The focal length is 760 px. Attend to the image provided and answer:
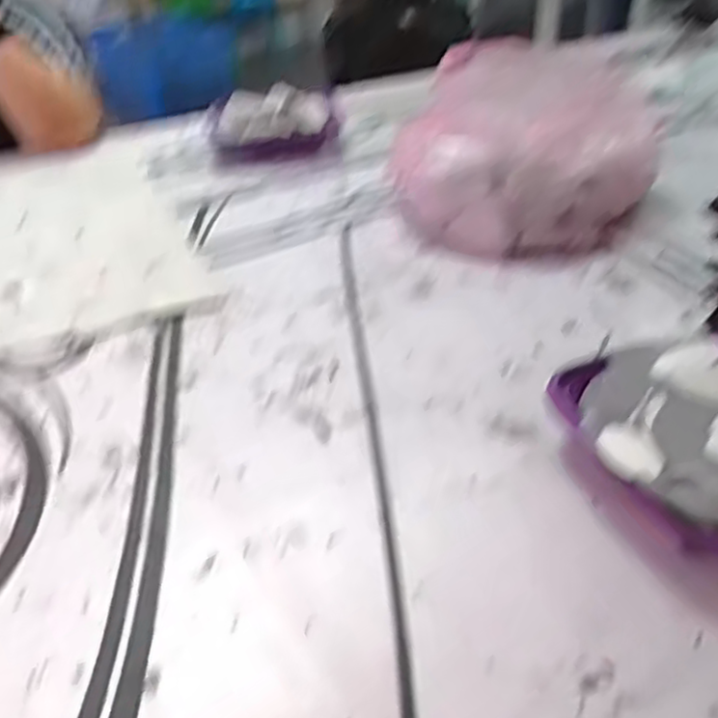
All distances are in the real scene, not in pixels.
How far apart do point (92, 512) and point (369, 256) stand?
0.39 metres

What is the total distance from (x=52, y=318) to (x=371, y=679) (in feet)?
1.50

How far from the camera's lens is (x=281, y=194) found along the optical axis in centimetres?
90.3

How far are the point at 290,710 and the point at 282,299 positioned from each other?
40.6 centimetres

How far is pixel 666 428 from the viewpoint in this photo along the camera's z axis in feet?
1.51

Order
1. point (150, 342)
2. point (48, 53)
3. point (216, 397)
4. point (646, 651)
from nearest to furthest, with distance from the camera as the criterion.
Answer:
point (646, 651) → point (216, 397) → point (150, 342) → point (48, 53)

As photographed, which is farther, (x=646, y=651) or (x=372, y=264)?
(x=372, y=264)

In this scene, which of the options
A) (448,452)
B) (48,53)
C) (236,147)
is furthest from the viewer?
(48,53)

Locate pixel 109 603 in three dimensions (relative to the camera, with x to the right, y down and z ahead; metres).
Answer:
(-0.146, 0.143, 0.441)

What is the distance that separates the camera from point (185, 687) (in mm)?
392

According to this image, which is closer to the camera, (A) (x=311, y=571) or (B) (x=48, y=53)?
(A) (x=311, y=571)

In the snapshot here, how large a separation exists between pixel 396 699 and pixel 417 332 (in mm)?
329

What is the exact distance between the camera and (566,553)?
0.46 meters

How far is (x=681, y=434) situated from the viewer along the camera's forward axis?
1.507 ft

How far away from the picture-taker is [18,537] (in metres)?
0.48

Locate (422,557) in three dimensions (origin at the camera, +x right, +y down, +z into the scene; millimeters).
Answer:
(39, 121, 463)

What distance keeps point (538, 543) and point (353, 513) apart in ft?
0.39

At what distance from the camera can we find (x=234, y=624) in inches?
16.40

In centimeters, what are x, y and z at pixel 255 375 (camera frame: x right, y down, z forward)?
(-8.5, 1.4, 61.6)

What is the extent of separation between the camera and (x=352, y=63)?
173.6cm

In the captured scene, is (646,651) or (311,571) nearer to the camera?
(646,651)

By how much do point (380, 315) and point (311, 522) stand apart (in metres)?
0.24

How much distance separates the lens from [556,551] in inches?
18.24
